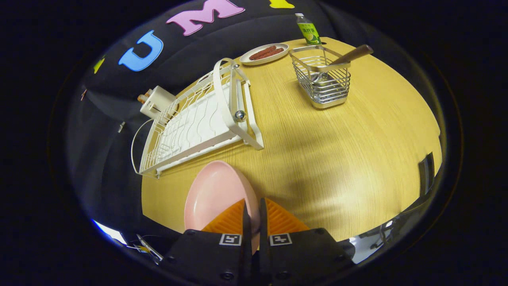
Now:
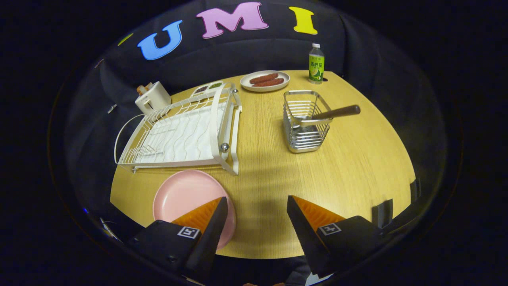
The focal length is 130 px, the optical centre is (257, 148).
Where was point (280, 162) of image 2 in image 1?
[308, 121]
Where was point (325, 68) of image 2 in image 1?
[319, 33]
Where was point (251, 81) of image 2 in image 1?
[250, 57]
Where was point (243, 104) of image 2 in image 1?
[250, 78]
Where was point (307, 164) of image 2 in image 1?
[339, 118]
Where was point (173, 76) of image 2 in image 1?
[170, 77]
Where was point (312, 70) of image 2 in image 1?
[307, 35]
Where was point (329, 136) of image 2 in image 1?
[352, 87]
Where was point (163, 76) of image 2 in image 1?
[160, 80]
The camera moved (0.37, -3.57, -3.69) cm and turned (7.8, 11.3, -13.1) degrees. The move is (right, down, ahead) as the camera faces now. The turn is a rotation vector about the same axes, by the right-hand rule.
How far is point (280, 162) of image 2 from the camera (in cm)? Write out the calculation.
Match in image 1: (308, 121)
Lens distortion: too large to triangulate
Depth by eye ≈ 24.6 cm
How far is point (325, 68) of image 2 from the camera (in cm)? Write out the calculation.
Match in image 1: (319, 33)
Lens distortion: too large to triangulate
Depth by eye ≈ 62.6 cm
